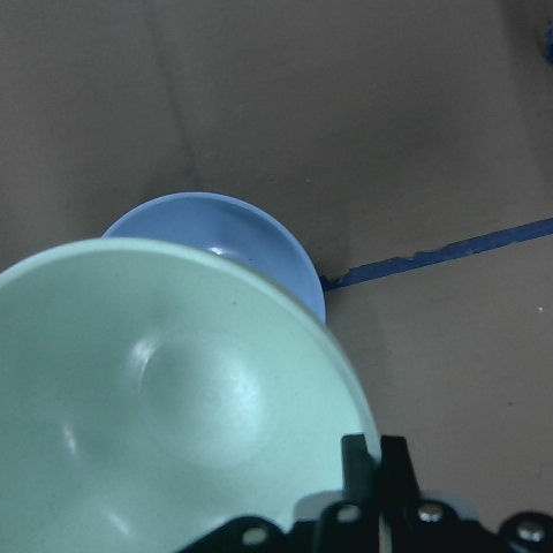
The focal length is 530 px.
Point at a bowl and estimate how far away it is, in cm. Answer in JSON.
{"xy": [218, 224], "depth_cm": 30.3}
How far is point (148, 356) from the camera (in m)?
0.201
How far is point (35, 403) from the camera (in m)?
0.184
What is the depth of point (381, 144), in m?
0.326
